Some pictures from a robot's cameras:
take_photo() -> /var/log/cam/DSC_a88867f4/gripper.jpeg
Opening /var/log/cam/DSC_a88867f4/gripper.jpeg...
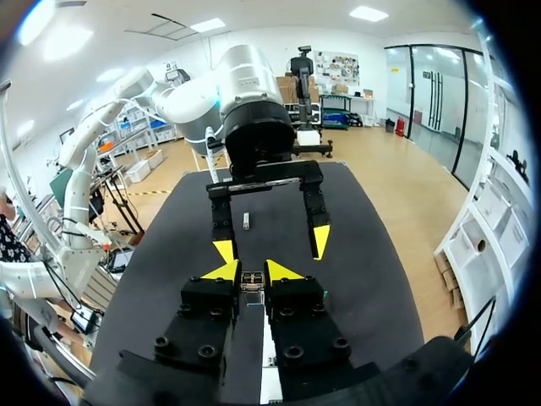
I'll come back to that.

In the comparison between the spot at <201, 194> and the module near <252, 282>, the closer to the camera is the module near <252, 282>.
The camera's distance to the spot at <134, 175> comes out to 250 centimeters.
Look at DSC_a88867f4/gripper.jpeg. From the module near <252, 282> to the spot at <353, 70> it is 447 centimeters.
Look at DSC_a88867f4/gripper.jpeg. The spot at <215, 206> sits 19 centimeters from the camera.
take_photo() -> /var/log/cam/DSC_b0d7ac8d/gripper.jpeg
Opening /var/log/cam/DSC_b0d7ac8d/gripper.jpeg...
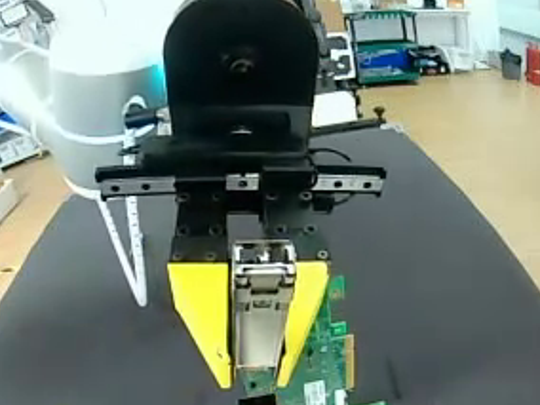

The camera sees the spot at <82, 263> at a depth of 53 centimeters.
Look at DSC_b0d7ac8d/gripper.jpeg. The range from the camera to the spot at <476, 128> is 252 centimeters.
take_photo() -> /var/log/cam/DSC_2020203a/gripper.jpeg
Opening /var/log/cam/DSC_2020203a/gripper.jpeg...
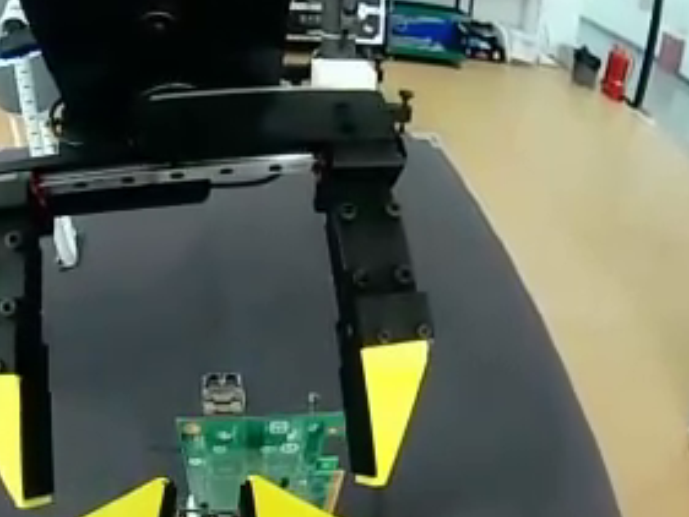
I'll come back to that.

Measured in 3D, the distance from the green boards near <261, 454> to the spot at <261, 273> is 29 centimeters.
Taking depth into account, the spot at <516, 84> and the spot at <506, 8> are 96 centimeters apart.
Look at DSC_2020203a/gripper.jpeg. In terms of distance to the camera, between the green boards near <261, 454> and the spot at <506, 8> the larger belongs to the spot at <506, 8>.
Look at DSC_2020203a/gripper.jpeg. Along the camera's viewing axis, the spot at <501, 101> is 312 centimeters out.
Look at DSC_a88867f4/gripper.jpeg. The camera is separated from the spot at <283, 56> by 273 centimeters.
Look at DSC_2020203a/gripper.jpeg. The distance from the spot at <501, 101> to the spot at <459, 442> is 313 centimeters.
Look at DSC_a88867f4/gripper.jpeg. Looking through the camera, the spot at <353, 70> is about 281 centimeters away.
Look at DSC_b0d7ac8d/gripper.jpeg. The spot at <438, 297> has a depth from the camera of 36 centimeters.
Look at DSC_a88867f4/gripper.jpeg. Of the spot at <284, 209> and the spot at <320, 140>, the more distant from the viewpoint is the spot at <320, 140>.
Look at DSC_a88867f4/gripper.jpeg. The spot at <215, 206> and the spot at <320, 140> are 272 centimeters apart.
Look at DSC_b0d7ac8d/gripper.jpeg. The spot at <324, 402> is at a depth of 24 centimeters.
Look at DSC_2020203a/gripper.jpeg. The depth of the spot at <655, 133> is 322 centimeters.
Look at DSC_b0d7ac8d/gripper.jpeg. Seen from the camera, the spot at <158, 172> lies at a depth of 18 centimeters.
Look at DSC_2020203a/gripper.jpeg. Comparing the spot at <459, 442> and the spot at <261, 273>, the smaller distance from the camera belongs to the spot at <459, 442>.
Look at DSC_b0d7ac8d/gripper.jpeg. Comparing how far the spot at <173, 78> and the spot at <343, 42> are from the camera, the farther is the spot at <343, 42>.
